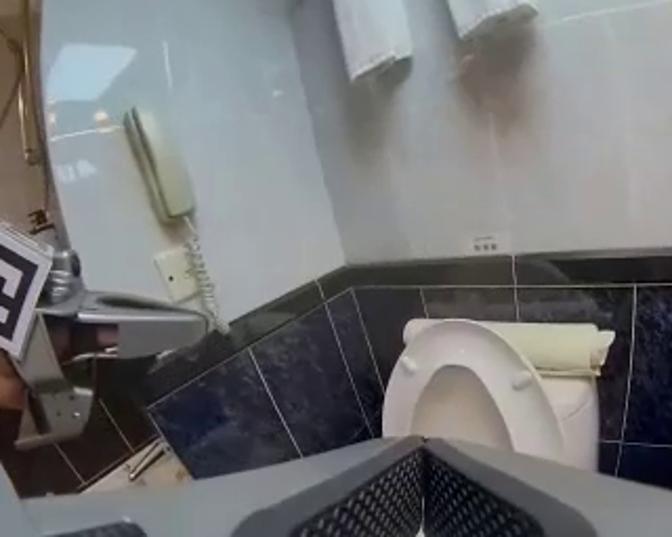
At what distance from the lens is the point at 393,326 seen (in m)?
0.842

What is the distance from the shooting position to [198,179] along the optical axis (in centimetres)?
62.2

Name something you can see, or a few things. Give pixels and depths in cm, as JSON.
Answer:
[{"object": "seat", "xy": [479, 387], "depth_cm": 44.3}]

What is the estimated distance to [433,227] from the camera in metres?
0.654

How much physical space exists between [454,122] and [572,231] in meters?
0.303

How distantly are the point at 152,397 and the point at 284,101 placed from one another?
2.276 ft

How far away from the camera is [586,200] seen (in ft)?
1.370

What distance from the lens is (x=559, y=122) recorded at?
1.348 feet

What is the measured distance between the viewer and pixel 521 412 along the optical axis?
386mm

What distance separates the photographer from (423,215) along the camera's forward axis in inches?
26.08

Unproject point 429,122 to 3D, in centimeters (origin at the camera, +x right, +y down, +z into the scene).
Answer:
(17.4, -29.4, 58.1)

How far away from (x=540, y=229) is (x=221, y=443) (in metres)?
0.762

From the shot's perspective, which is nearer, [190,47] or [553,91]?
[553,91]

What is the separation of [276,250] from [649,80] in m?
0.786

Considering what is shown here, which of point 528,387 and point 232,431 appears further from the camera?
point 232,431

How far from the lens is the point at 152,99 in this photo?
552 millimetres

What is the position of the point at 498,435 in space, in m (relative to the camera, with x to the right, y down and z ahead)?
(0.260, 0.285, 0.444)

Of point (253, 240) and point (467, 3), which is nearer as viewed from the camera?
point (467, 3)
